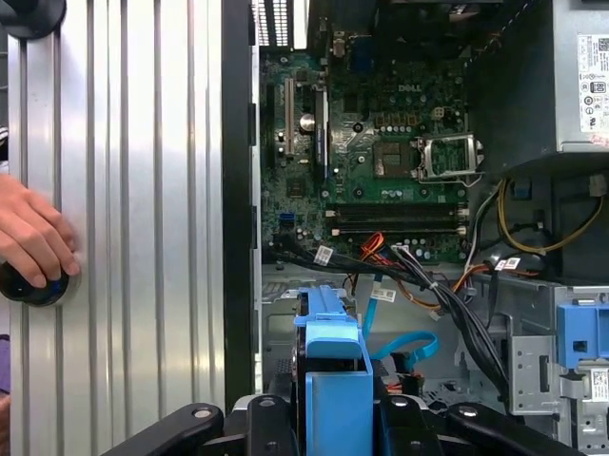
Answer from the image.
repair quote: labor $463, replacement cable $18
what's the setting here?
it's an opened-up desktop computer case lying next to a ridged silver metal surface.
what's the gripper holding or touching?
a blue plastic piece
Distance of the blue bracket at [333, 375] relative to the spot at [487, 241]? Measure in cm. Format: JSON
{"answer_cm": 39}
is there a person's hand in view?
yes, there's a hand at the left edge of the photo.
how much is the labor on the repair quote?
the labor is $463.
Which would the camera see as farther away: the spot at [383, 265] or the blue bracket at [333, 375]? Format: JSON
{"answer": "spot at [383, 265]"}
